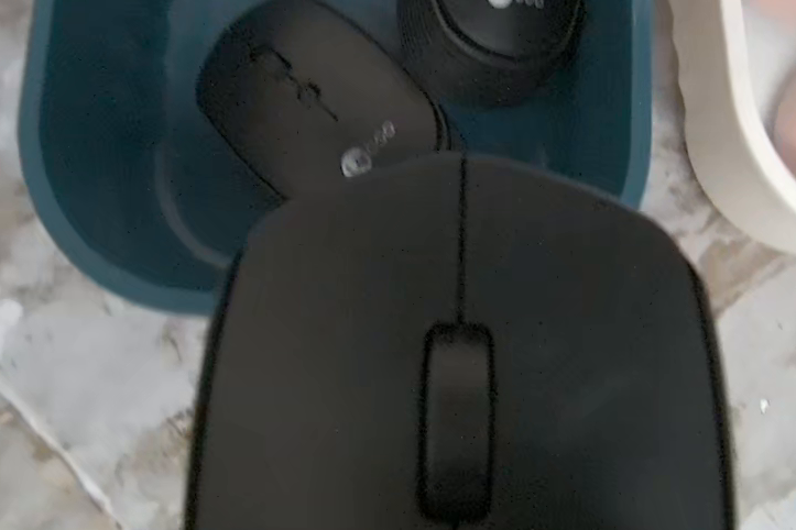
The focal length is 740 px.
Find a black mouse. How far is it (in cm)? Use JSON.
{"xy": [313, 105], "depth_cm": 21.9}
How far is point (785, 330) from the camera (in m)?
0.24
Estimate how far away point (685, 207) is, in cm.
24.9
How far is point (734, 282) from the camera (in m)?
0.24
